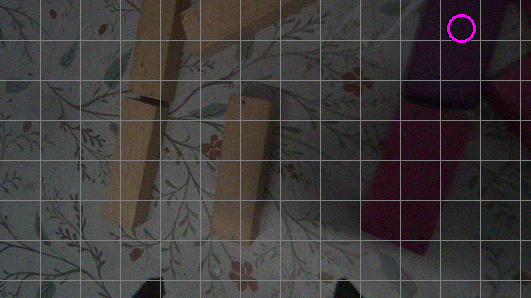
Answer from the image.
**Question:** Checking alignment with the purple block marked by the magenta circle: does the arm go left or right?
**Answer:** right

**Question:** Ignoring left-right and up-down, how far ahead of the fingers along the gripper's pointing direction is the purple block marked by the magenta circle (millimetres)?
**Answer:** 65 mm

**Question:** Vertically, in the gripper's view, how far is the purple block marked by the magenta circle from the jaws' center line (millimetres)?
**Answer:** 72 mm up

